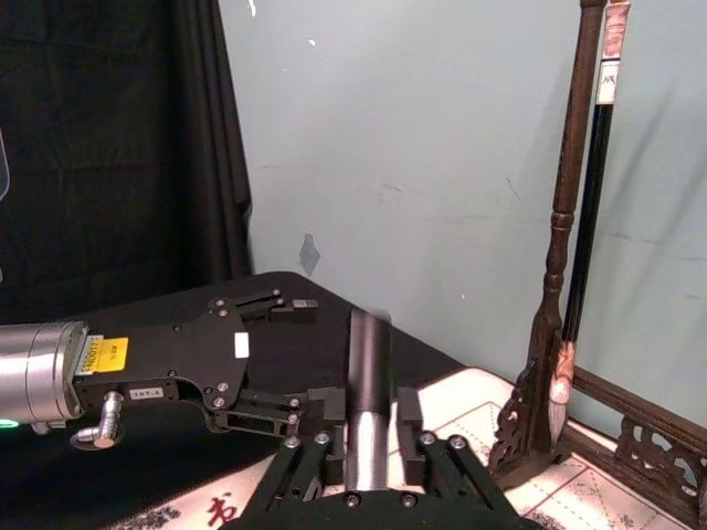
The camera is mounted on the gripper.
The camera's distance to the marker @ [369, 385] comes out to 6.4 inches.
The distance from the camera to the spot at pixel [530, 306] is 16.1 inches.
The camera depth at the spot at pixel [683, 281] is 12.0 inches.
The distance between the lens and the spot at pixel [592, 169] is 8.9 inches.
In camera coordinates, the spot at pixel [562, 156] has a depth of 10.1 inches.
